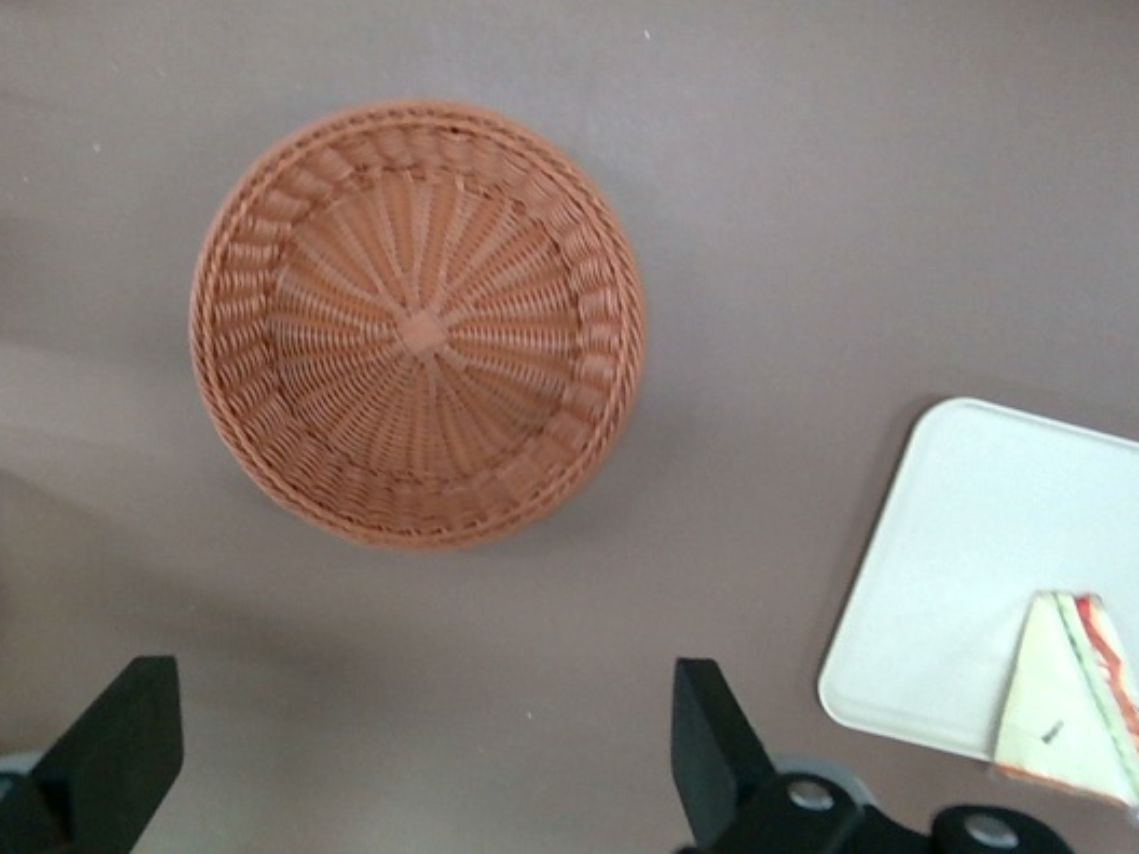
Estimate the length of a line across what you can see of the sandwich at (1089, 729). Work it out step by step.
True span ≈ 12.0 cm
Edges: (1075, 787), (1115, 626)
Apparent span = √((1115 − 1075)² + (787 − 626)²) = 166 px
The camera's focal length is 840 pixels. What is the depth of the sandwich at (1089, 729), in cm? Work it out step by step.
Distance from the camera = focal length × true span ÷ apparent span = 840 × 12.0 ÷ 166 = 60.7 cm
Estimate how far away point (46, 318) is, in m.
0.60
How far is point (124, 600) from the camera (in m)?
0.65
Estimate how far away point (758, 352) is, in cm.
59.2
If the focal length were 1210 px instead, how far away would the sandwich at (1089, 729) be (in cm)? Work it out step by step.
Distance from the camera = focal length × true span ÷ apparent span = 1210 × 12.0 ÷ 166 = 87.5 cm
